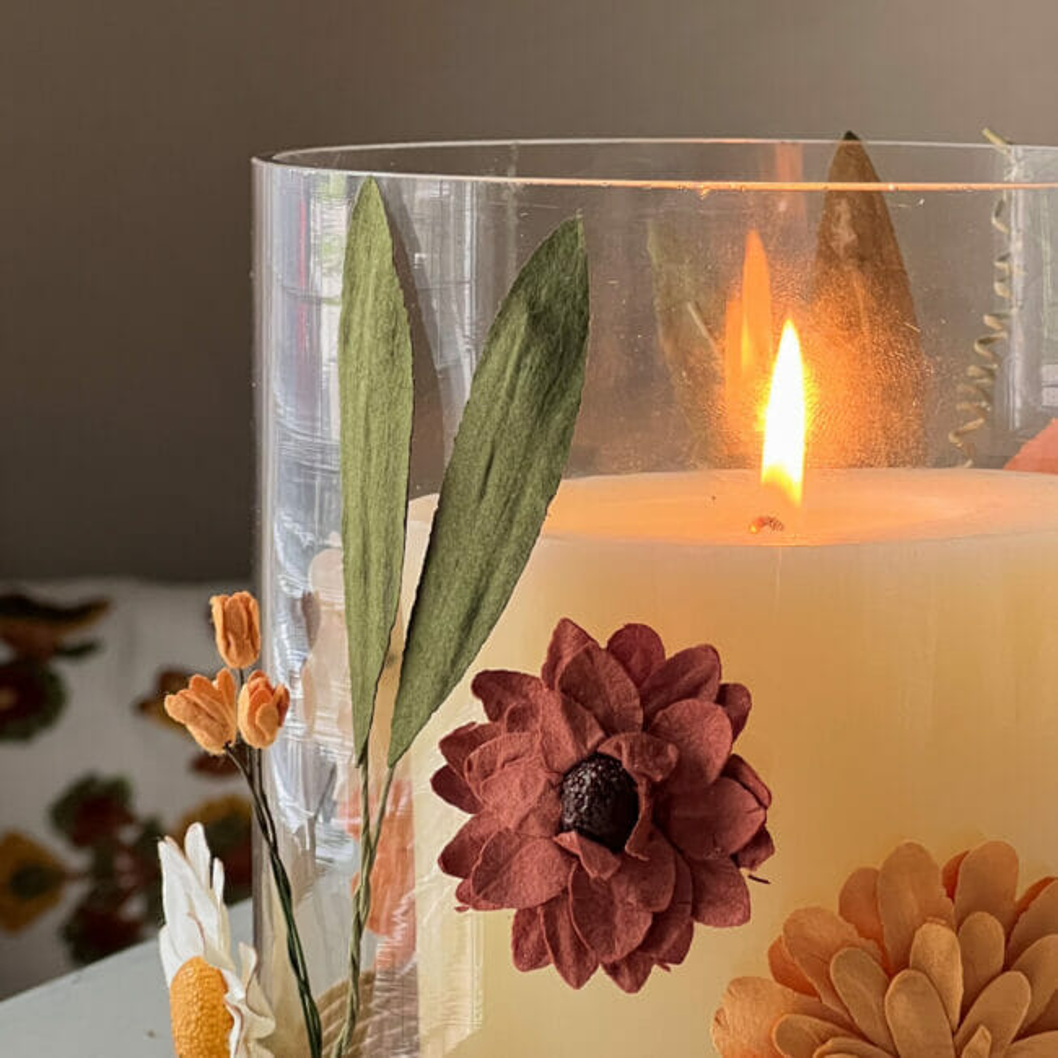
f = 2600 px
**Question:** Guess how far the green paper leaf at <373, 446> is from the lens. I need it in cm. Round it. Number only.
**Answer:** 35

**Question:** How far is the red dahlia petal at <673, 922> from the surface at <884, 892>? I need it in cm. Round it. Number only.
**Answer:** 3

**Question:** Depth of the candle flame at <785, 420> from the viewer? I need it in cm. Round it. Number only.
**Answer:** 34

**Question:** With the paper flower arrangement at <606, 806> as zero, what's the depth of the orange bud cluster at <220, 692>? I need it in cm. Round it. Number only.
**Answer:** 5

